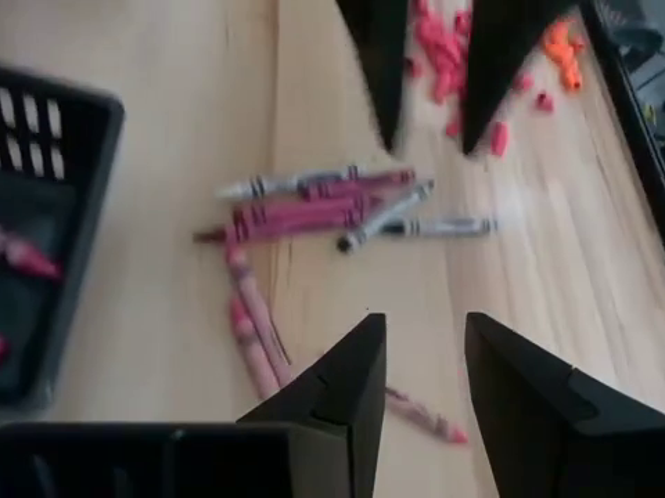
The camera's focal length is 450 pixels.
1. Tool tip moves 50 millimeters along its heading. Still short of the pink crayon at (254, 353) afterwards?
yes
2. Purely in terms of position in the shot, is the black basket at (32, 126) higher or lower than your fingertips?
higher
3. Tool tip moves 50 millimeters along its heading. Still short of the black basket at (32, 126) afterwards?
yes
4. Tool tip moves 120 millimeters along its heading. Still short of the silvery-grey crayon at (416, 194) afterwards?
yes
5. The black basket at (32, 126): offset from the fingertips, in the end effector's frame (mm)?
left 142 millimeters; up 42 millimeters; forward 73 millimeters
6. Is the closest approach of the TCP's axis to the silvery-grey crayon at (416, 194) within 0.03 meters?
yes
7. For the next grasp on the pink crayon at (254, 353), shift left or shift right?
left
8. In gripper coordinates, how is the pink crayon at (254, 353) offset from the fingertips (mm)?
left 70 millimeters; down 58 millimeters; forward 76 millimeters
